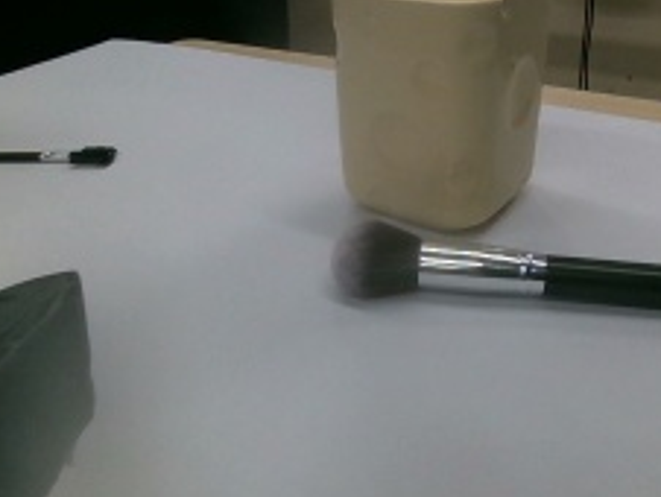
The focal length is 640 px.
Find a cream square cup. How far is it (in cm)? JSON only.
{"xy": [440, 24], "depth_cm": 25.1}
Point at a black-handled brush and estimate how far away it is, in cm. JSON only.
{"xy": [384, 258], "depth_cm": 25.9}
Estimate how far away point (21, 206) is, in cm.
36.3
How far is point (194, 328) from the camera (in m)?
0.26
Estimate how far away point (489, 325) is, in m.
0.25
